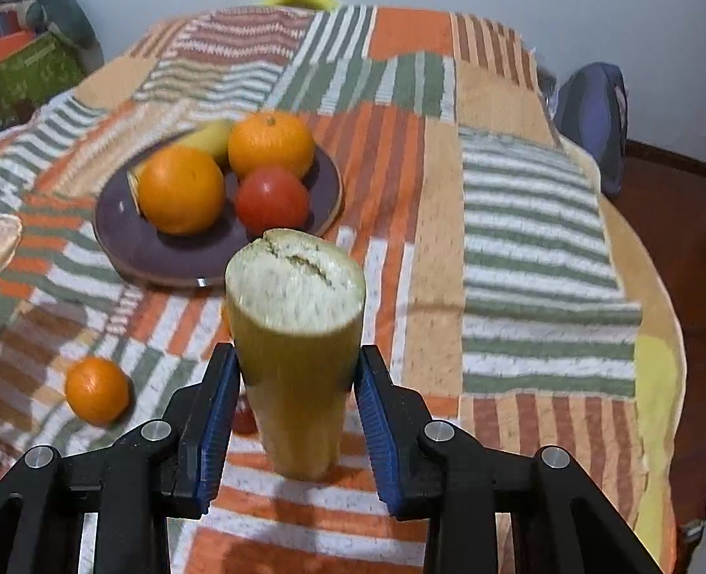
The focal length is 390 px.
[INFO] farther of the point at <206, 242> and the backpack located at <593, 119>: The backpack located at <593, 119>.
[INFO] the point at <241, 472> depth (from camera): 17 cm.
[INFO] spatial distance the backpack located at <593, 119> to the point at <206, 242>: 128 cm.
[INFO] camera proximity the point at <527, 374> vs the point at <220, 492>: The point at <220, 492>.
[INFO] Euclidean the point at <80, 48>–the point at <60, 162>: 143 cm.
